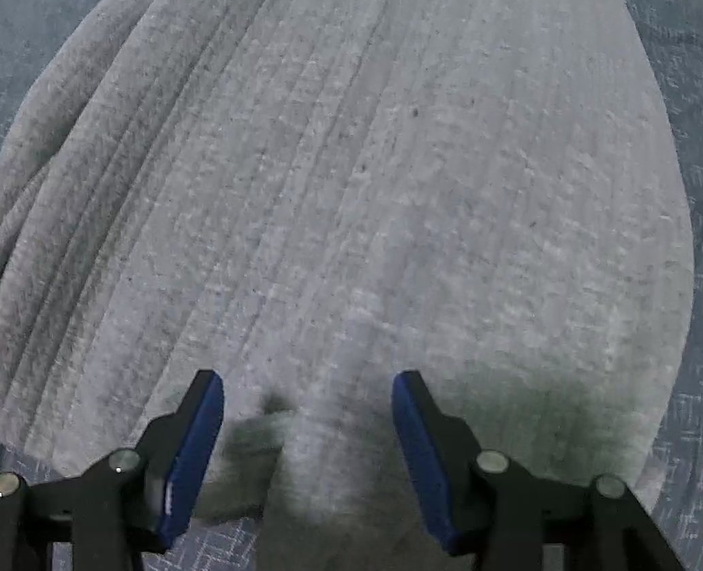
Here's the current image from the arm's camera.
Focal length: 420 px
1. Please tell me the depth of the spot at pixel 270,222 as seen from the camera.
(A) 10 centimeters
(B) 18 centimeters
(C) 3 centimeters
(D) 5 centimeters
B
2. How far does the spot at pixel 482,306 lie from the point of view of this shot?
(A) 33 centimeters
(B) 16 centimeters
B
3. How much distance separates the camera from the spot at pixel 204,322?
(A) 33 centimeters
(B) 17 centimeters
B
4. Camera-wise, the spot at pixel 76,170 or the spot at pixel 496,463, which is closer?
(A) the spot at pixel 76,170
(B) the spot at pixel 496,463
B
